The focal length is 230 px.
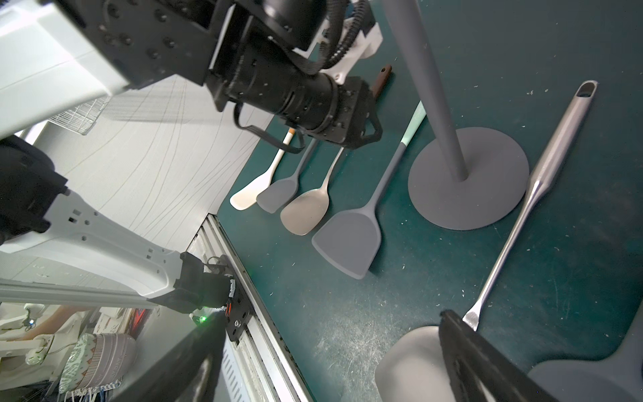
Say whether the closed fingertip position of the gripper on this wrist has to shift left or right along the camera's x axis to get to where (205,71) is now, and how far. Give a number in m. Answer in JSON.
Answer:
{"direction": "left", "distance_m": 0.095}

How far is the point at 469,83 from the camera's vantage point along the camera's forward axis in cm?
35.4

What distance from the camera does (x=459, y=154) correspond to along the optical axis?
9.92 inches

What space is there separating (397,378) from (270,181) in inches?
18.13

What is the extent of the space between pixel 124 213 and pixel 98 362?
0.35 meters

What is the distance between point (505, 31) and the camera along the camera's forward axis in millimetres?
351

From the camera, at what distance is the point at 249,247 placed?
534 mm

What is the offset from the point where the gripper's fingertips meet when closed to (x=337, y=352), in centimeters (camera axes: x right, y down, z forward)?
(1.0, 15.4, 22.2)

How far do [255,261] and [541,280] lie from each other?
47.1 cm

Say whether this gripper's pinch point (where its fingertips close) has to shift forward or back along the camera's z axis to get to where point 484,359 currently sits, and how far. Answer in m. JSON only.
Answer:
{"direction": "back", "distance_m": 0.026}

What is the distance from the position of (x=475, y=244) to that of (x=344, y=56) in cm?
24.2

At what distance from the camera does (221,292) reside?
461 mm

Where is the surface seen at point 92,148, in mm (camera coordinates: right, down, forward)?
(-544, -102, 517)

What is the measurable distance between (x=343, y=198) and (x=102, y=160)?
22.91 inches

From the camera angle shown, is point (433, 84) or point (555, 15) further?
point (555, 15)

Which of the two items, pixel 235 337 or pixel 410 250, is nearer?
pixel 410 250

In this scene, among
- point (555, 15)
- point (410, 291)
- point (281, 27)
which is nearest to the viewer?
point (281, 27)

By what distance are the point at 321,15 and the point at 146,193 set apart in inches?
26.19

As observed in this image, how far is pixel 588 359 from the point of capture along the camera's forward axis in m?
0.19

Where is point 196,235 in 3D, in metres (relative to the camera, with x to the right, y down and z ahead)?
(-0.427, 0.117, 0.722)

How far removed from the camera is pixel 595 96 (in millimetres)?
254

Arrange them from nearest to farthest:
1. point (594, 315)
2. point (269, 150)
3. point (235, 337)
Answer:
1. point (594, 315)
2. point (235, 337)
3. point (269, 150)

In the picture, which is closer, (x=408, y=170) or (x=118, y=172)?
(x=408, y=170)

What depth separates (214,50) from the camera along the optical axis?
16.3 cm

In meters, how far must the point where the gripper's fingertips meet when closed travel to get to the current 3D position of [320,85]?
0.19

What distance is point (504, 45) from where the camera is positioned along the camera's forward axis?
343mm

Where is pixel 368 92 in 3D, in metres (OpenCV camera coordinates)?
(0.041, -0.101, 0.238)
